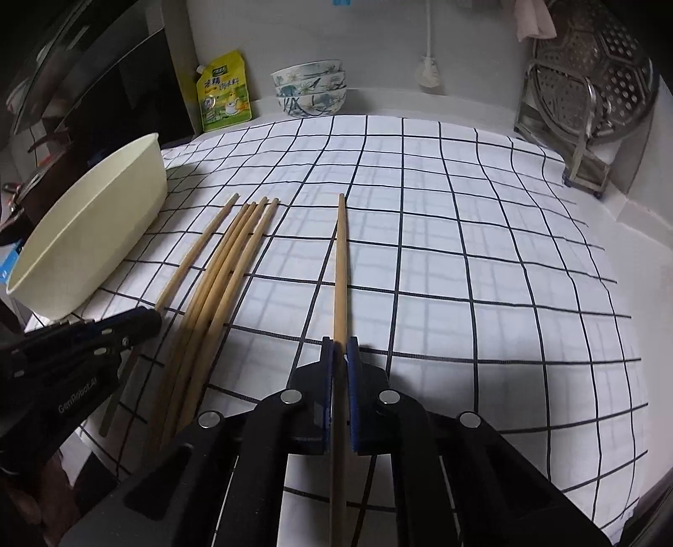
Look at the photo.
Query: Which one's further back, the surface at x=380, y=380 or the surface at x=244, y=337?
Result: the surface at x=244, y=337
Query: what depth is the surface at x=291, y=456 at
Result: The surface at x=291, y=456 sits about 3.9in away.
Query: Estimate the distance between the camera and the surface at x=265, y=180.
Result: Around 9.7in.
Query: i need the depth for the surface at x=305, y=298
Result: Its depth is about 6.0in.
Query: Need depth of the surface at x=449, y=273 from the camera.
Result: Looks like 6.1in.
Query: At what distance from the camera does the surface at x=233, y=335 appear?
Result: 5.6in from the camera.
